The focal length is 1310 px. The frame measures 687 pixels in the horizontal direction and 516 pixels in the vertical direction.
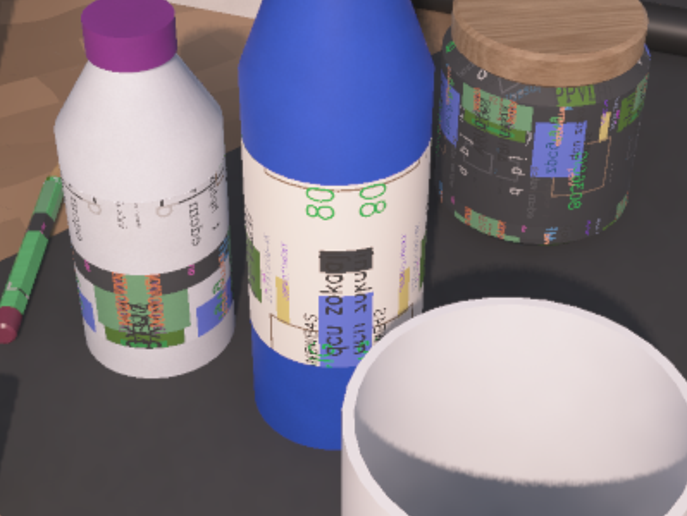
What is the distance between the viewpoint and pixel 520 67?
1.618ft

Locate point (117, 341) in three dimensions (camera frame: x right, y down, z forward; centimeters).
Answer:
(-8.2, 3.0, 48.0)

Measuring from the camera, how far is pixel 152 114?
1.399 ft

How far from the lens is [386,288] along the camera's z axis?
0.42 meters

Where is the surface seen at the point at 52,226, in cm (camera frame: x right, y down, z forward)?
(-12.1, -1.4, 55.0)

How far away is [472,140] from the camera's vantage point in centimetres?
52.3

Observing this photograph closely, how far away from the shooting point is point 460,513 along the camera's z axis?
419 mm

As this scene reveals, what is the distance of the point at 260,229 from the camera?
1.359ft

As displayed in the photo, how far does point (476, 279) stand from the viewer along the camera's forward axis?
53.2cm

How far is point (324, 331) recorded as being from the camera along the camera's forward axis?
42.6 cm

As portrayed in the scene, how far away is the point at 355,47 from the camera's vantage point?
14.45 inches
